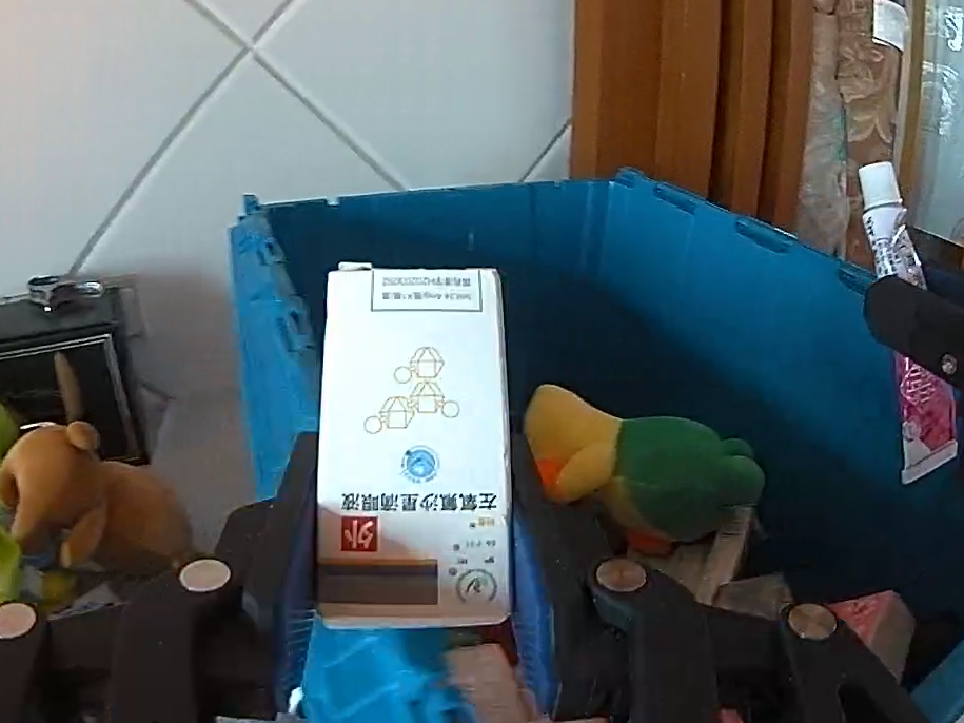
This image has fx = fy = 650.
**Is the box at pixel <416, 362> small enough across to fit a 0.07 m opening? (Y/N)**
Y.

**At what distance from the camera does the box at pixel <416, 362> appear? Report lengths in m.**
Roughly 0.110 m from the viewpoint.

